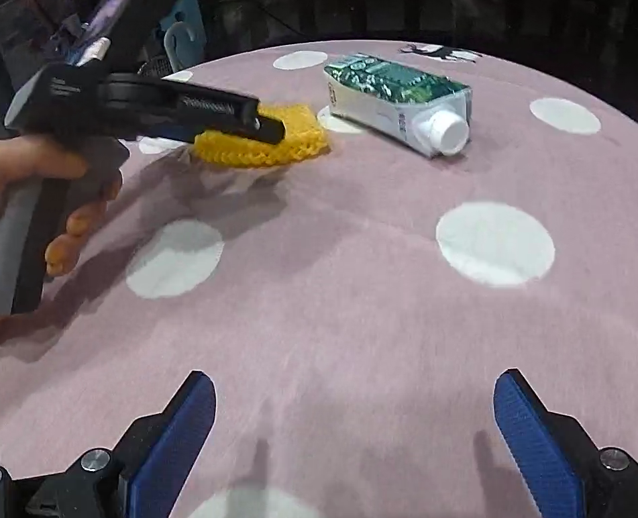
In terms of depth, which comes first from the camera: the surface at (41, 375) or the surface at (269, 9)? That would be the surface at (41, 375).
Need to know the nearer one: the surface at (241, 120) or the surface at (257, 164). Should be the surface at (241, 120).
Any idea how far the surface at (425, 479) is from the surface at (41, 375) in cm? 22 cm
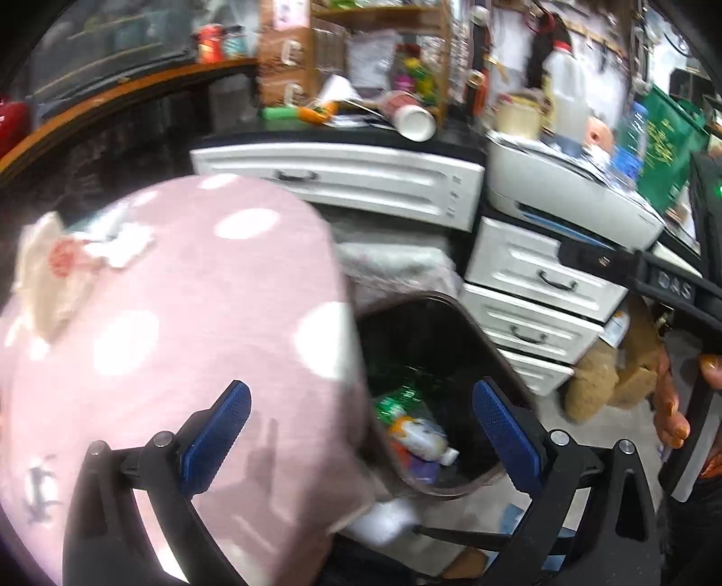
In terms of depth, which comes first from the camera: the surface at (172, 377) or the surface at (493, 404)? That would be the surface at (493, 404).
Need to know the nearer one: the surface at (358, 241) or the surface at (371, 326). Should be the surface at (371, 326).
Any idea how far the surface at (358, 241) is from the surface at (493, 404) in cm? 64 cm
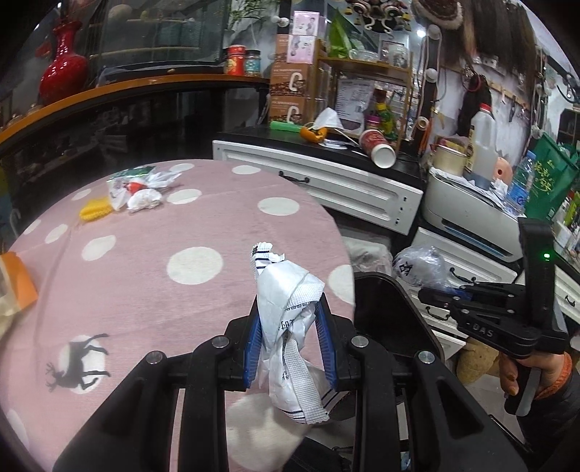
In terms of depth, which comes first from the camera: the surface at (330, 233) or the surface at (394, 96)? That would be the surface at (330, 233).
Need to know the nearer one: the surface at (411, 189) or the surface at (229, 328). Should be the surface at (229, 328).
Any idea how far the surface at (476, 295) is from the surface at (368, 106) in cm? 73 cm
